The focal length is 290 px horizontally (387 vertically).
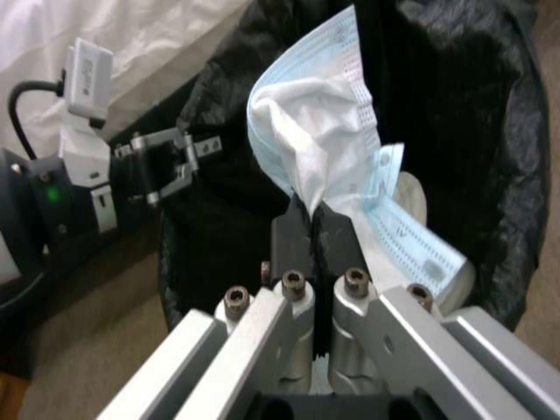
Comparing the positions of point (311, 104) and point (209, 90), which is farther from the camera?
point (209, 90)

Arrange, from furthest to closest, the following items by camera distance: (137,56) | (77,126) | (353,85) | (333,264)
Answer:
(137,56) → (77,126) → (353,85) → (333,264)

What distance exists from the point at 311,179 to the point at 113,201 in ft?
0.548

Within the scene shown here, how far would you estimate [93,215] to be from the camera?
20.6 cm

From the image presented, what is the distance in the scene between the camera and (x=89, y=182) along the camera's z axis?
0.202m

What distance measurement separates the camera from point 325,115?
14.2 cm

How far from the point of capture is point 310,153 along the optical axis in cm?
12.5

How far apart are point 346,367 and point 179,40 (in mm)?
421

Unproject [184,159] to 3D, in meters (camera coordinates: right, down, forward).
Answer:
(-0.083, -0.031, 0.241)

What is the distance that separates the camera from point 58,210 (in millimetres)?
189

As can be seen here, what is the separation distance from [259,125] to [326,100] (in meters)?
0.036

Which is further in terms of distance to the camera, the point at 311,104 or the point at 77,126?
the point at 77,126

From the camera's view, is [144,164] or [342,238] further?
[144,164]

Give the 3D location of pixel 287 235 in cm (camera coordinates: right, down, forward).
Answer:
(0.2, 0.9, 11.3)

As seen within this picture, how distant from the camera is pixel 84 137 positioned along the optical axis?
0.207 metres

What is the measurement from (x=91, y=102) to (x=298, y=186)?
0.182m

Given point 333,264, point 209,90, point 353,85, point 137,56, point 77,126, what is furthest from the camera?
point 137,56

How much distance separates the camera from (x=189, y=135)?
0.250 meters

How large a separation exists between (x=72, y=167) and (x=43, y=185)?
18 millimetres

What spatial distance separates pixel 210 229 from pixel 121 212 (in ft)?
0.273

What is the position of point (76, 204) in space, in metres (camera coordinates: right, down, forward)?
(-0.144, -0.001, 0.197)

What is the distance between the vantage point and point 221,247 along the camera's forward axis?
28.7cm

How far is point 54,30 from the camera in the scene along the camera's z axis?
40.4cm
